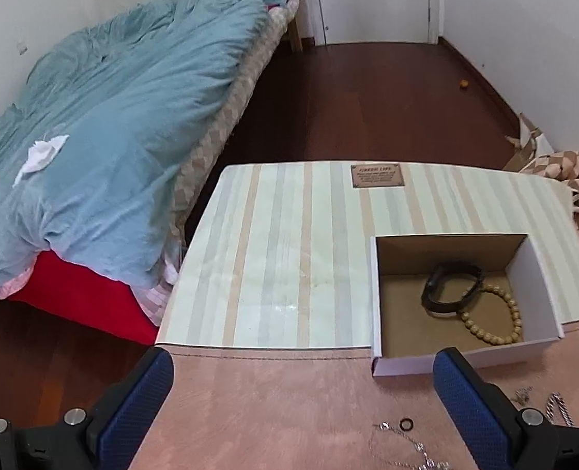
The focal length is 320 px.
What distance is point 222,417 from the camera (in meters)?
0.278

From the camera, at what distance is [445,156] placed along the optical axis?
1116 millimetres

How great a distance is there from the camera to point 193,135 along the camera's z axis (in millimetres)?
529

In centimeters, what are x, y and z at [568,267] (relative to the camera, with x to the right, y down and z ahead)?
(36.9, 3.6, 29.7)

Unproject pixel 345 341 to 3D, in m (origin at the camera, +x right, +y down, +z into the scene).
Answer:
(0.057, 0.109, 0.309)

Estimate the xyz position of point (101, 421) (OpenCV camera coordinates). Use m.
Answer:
(-0.048, 0.046, 0.059)

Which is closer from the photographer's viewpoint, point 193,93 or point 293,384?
point 293,384

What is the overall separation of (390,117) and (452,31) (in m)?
1.158

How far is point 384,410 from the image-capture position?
0.257 m

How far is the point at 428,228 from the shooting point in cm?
37.9

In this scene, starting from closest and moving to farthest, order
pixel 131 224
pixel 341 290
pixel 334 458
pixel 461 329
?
1. pixel 334 458
2. pixel 461 329
3. pixel 341 290
4. pixel 131 224

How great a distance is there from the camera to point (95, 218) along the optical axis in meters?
0.365

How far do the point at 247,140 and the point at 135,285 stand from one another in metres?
1.057

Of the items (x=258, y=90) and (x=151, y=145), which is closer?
(x=151, y=145)

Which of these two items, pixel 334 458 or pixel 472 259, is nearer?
pixel 334 458

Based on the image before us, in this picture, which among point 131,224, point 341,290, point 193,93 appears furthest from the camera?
point 193,93

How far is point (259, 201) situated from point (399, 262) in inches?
8.81

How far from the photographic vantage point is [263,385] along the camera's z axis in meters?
0.294

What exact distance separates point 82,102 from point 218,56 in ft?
1.276

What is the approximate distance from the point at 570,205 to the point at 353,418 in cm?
50.2

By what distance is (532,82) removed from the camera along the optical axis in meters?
0.913

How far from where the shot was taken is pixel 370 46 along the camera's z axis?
1.960 metres

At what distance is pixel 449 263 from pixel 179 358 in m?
0.319
